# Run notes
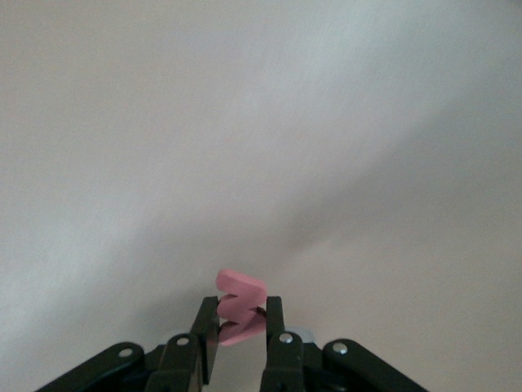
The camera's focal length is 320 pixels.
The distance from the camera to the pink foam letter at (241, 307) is 0.148 meters.
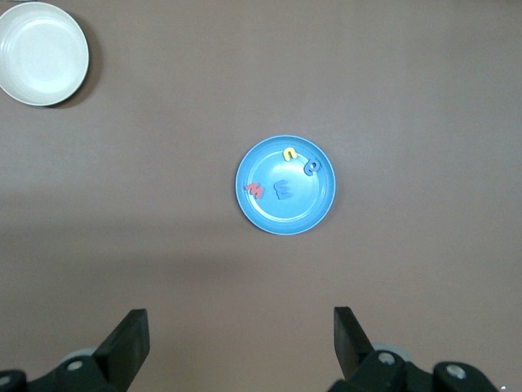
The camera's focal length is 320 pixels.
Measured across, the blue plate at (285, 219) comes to 0.201 meters.
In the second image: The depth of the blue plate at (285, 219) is 0.647 meters.
